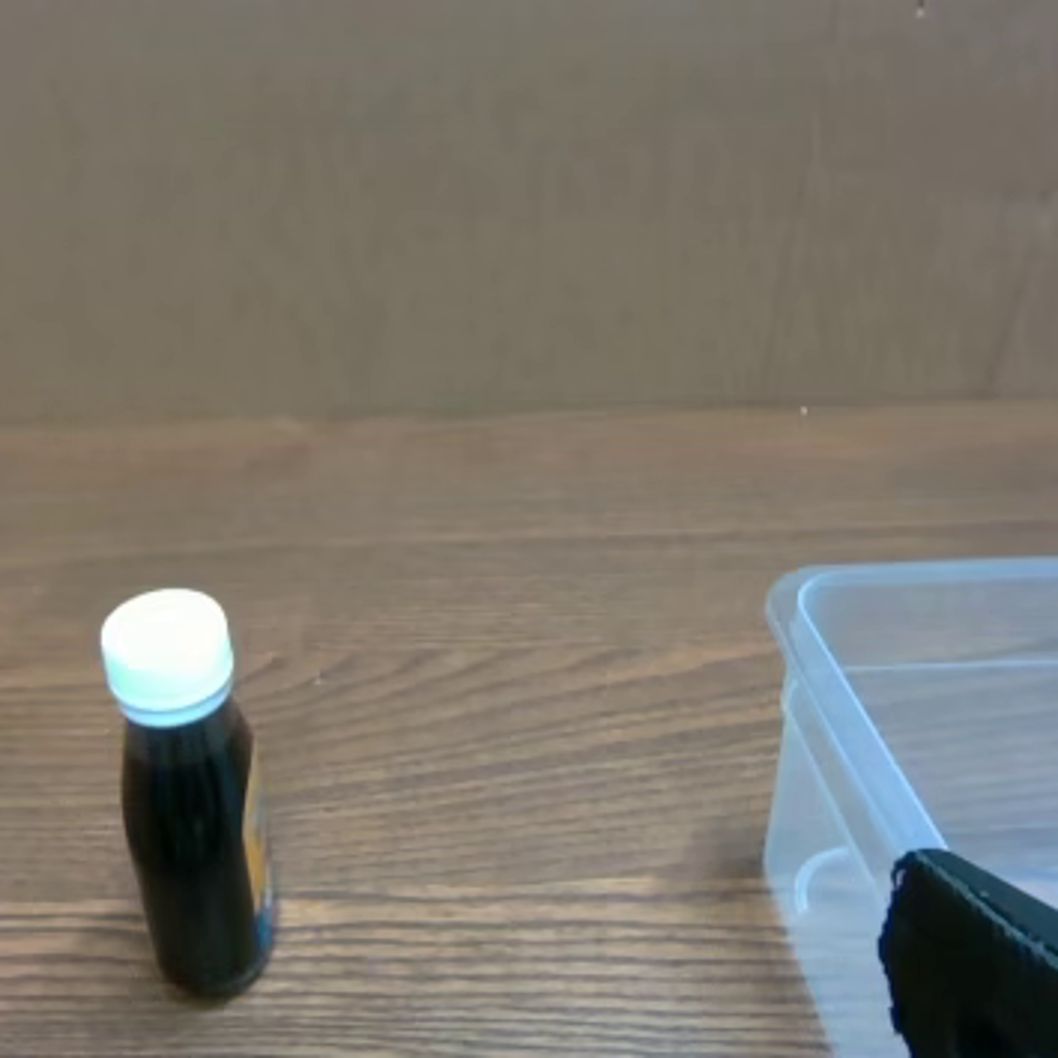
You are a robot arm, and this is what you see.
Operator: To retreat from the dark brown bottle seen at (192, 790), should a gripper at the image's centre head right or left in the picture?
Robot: right
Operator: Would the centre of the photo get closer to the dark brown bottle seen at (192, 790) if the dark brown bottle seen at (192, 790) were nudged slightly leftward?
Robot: no
